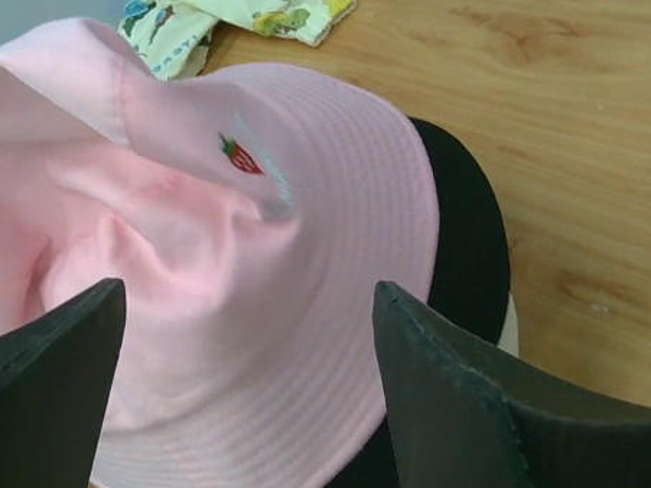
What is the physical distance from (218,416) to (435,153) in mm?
195

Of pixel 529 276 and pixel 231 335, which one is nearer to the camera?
pixel 231 335

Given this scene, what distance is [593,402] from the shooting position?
0.076m

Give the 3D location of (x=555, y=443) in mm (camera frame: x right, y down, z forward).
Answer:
(23, 20, 59)

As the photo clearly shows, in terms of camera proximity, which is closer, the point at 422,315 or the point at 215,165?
the point at 422,315

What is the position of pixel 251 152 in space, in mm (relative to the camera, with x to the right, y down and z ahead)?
(-25, -32, 191)

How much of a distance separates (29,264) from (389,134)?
169 millimetres

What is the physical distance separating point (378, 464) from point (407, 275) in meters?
0.094

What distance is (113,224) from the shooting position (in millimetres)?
215

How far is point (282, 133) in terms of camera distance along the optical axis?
0.219 metres

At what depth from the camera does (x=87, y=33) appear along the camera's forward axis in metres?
0.171

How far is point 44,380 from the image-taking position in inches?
3.68

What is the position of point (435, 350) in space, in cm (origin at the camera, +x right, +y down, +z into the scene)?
(1.9, 1.8, 9.9)

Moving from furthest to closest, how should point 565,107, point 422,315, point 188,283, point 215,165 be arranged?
point 565,107 > point 188,283 > point 215,165 > point 422,315

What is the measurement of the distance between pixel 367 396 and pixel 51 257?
147 millimetres

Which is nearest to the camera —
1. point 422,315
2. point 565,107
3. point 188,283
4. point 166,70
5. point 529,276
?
point 422,315

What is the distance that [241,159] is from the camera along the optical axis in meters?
0.185

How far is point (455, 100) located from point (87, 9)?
0.480m

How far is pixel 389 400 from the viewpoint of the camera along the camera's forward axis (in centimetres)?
13.4

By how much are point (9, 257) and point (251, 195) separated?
0.119 m

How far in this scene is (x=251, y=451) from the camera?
0.734 ft

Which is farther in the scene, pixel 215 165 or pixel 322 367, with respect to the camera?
pixel 322 367

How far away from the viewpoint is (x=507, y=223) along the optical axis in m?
0.436
